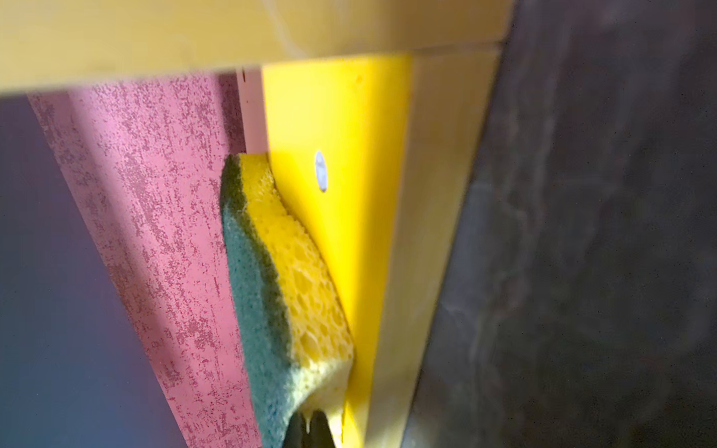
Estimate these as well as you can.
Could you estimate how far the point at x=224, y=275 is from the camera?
17.9 inches
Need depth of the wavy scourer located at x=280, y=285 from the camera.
3.5 inches
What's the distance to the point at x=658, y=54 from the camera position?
1.3 inches
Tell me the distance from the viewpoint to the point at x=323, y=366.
3.2 inches
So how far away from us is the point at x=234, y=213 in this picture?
4.5 inches
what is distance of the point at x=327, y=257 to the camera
3.6 inches
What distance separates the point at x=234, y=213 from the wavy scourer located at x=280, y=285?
1.5 inches
